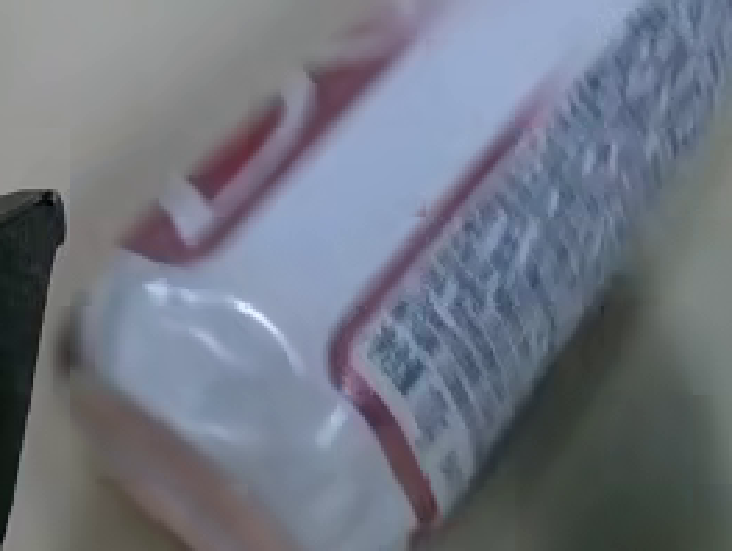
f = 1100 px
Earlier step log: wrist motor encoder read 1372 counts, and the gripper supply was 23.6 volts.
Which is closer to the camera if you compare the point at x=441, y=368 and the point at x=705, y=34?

the point at x=441, y=368

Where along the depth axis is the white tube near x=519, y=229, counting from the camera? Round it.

approx. 10 cm

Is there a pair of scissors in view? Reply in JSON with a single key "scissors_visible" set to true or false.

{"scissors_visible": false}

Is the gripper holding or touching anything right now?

No clear grip is visible; the dark piece at the left edge doesn't appear to be touching anything.

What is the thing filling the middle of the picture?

It is a blurry, shiny white package with red markings, shaped like a can or tube.

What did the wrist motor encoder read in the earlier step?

The wrist motor encoder read 1372 counts.

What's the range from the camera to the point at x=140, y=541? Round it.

approx. 11 cm

